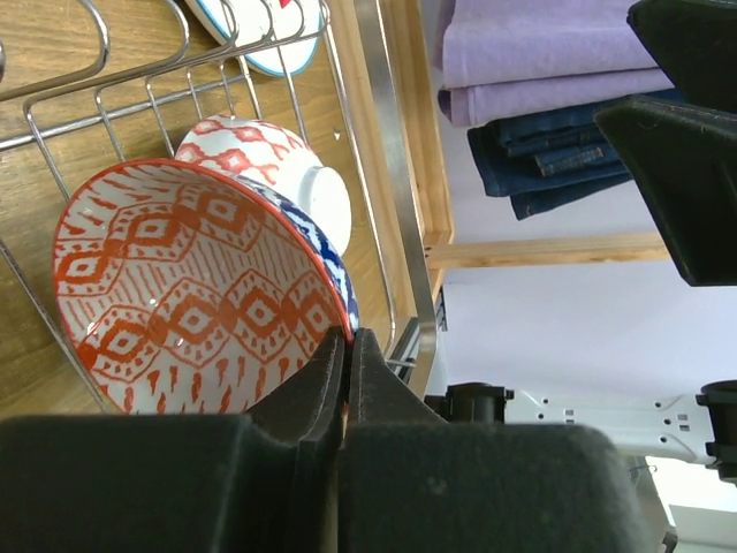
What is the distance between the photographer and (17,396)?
6.85 inches

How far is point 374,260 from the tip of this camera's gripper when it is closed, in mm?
405

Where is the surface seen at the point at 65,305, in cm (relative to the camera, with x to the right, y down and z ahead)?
(-11.6, 0.9, 16.9)

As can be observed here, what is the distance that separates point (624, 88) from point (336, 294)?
42.9 cm

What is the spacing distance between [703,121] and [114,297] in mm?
208

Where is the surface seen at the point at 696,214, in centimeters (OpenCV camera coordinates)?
(11.2, -2.3, 15.4)

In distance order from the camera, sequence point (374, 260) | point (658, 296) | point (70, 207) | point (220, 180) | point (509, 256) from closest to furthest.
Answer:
point (220, 180) → point (70, 207) → point (374, 260) → point (509, 256) → point (658, 296)

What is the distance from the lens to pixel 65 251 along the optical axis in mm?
162

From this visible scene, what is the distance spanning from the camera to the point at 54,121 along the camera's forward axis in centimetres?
19.1

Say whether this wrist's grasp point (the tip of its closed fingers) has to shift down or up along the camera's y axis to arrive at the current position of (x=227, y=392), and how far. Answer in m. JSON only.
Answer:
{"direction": "down", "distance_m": 0.025}

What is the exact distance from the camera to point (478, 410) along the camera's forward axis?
1.710 ft

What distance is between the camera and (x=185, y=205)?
15.6 centimetres

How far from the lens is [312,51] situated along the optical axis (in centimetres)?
37.1

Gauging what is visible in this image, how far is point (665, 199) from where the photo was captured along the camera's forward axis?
0.155 metres

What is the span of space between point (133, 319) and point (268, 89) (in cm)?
23.7

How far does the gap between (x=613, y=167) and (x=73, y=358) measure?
47.2cm

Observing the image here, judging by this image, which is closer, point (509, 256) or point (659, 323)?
point (509, 256)

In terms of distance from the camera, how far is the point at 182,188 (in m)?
0.148

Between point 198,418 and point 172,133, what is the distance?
0.851ft

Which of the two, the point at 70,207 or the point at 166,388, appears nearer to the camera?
the point at 70,207

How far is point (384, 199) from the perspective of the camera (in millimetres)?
520

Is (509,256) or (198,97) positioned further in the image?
(509,256)

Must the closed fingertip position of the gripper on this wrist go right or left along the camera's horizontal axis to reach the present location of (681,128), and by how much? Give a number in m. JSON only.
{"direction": "right", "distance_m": 0.097}

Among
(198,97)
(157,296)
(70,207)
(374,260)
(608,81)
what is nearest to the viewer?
(70,207)

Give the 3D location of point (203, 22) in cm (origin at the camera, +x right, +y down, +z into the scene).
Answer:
(-9.8, -15.1, 26.0)

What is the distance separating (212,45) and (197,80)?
0.095 feet

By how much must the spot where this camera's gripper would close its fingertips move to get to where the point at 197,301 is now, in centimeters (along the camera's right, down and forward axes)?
(-6.3, -1.1, 3.1)
